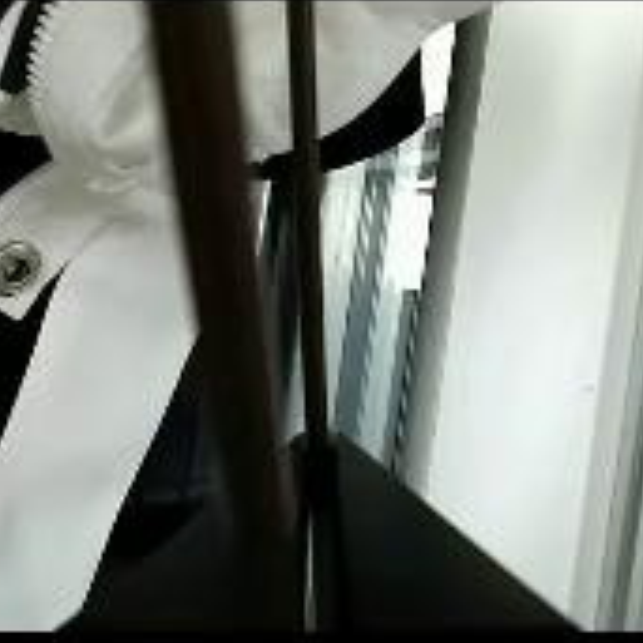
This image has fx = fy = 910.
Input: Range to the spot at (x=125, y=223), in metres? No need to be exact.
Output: The z-distance from the camera to the spot at (x=125, y=223) is 0.22 m.
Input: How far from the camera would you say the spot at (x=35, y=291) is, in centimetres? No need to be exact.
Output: The distance from the camera to the spot at (x=35, y=291) is 21 cm.
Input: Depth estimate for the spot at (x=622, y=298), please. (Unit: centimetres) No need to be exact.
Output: The z-distance from the camera to the spot at (x=622, y=298) is 30 cm.
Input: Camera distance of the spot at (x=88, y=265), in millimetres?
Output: The camera is separated from the spot at (x=88, y=265) by 223 mm.
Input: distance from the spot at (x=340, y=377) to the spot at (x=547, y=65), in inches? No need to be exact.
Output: The vector from the spot at (x=340, y=377) to the spot at (x=547, y=65) has a length of 5 in.
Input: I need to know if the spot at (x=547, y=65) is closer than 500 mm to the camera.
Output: Yes
